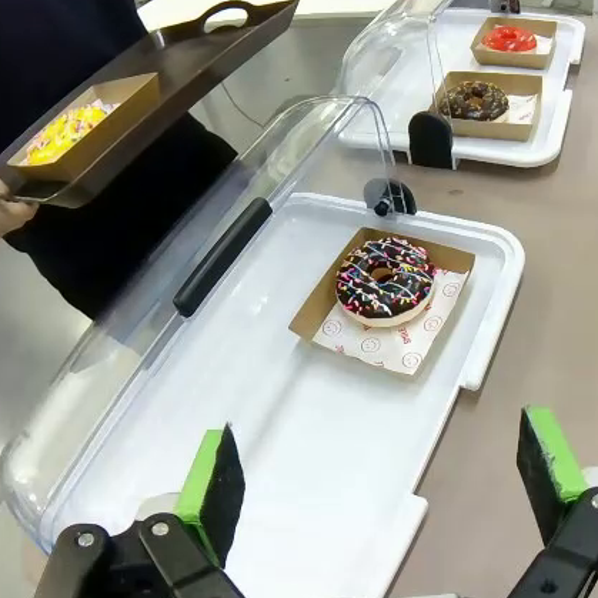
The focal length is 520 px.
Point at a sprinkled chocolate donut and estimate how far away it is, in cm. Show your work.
Pixel: (475, 100)
Edges: (438, 101), (507, 101)
Apparent size = 507 − 438 = 69 px
Real size ≈ 9.3 cm
Distance from the camera = focal length × real size / apparent size = 520 × 9.3 / 69 = 70.1 cm
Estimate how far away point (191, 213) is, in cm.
37.4
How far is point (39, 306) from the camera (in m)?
1.95
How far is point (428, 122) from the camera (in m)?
0.59
